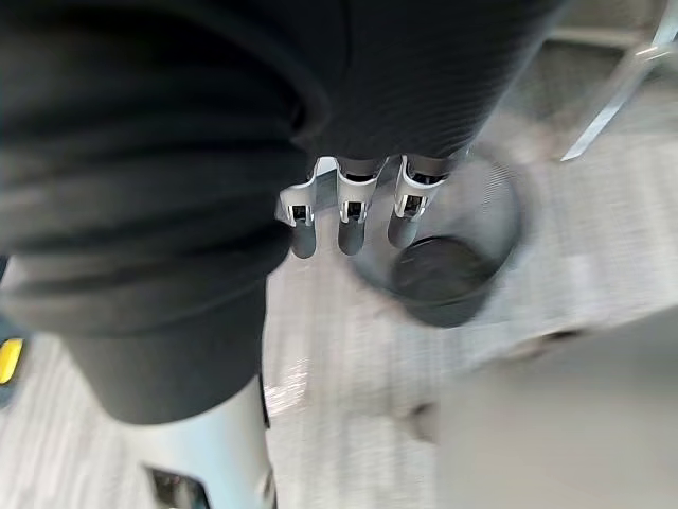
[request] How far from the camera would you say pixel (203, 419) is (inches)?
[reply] 2.4
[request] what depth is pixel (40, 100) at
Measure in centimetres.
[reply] 3.9
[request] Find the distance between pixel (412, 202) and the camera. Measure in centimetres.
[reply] 14.5
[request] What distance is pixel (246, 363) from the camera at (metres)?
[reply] 0.066
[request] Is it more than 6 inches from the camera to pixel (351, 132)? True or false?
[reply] false
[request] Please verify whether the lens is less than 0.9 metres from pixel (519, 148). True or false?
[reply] true
